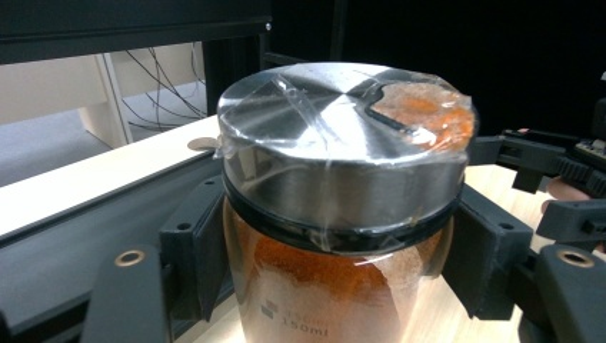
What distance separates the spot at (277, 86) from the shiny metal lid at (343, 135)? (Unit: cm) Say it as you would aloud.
Three centimetres
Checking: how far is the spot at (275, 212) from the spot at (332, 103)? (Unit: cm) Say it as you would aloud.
Three centimetres
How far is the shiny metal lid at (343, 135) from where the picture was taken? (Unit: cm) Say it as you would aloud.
Six centimetres
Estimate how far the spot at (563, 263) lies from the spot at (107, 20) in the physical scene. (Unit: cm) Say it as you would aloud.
Thirty-five centimetres
